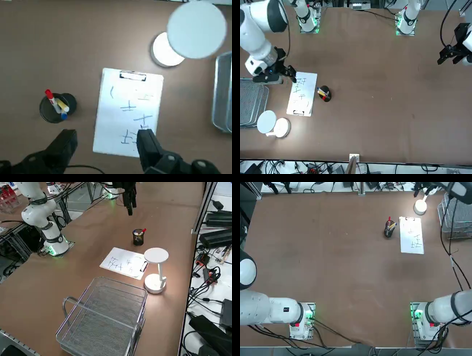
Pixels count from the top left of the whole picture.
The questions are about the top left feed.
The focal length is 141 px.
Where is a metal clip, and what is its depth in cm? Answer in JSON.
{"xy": [133, 75], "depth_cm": 50.4}
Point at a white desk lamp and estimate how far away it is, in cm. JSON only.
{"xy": [195, 33], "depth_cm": 28.5}
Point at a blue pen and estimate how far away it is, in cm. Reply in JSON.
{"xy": [63, 116], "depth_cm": 38.3}
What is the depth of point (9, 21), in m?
0.499
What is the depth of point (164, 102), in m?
0.509
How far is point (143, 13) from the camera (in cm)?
50.5
